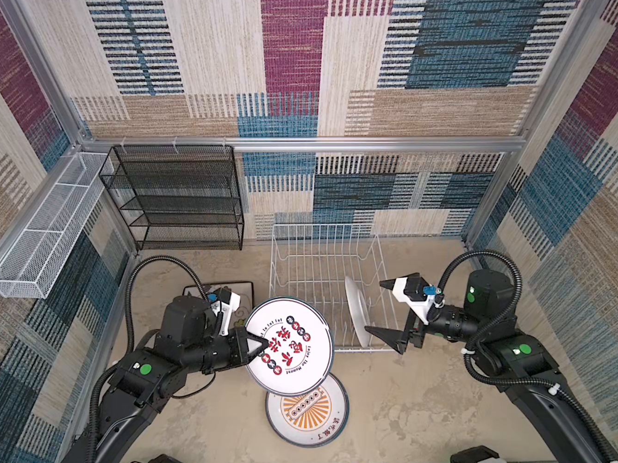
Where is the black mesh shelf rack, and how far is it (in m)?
(171, 197), 1.117 m
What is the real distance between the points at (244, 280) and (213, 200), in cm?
28.2
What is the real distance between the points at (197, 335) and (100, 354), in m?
0.640
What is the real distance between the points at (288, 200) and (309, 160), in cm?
15.9
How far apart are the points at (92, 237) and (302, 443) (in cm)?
81.0
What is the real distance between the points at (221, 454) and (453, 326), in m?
0.581
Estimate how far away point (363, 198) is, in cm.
114.1
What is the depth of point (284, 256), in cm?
116.5
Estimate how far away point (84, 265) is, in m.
0.976
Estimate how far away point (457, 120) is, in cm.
93.7
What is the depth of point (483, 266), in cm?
120.2
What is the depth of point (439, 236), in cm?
126.4
